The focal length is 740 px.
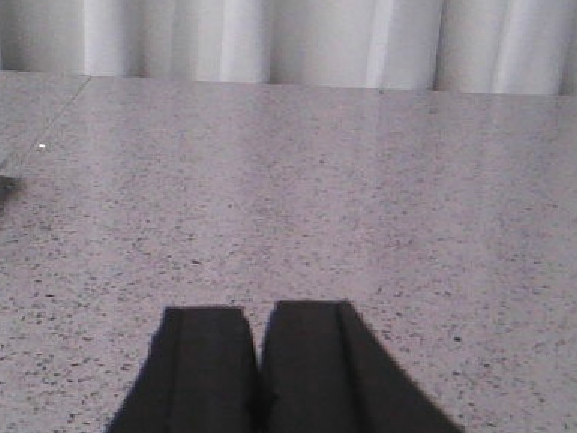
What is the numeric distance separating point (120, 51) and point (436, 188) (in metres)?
0.35

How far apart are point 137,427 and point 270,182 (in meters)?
0.39

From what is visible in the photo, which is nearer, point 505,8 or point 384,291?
point 384,291

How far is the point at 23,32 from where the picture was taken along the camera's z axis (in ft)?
2.25

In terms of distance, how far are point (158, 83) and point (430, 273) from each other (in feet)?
1.26

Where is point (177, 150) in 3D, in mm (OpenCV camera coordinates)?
(-78, -46, 510)

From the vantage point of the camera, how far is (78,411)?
0.26 m

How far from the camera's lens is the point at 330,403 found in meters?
0.09

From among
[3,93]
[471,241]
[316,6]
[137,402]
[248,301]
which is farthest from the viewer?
[316,6]

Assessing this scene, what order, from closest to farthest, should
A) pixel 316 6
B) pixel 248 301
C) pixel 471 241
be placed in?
pixel 248 301, pixel 471 241, pixel 316 6

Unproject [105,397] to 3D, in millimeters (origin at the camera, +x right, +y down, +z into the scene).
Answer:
(-66, 65, 269)

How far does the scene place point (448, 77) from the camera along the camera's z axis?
734 millimetres

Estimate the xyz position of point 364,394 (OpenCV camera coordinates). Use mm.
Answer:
(8, 19, 83)

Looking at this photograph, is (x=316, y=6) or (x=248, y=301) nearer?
(x=248, y=301)

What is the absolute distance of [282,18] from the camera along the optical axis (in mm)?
701

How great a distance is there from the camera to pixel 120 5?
2.186 ft

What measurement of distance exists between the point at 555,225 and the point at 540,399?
0.17 metres

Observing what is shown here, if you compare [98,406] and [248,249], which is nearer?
[98,406]

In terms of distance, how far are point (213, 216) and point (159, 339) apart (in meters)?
0.32

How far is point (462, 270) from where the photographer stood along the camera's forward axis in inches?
14.91

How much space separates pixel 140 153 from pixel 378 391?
434 millimetres

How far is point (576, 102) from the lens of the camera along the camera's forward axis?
0.70 meters

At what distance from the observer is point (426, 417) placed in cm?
8.0
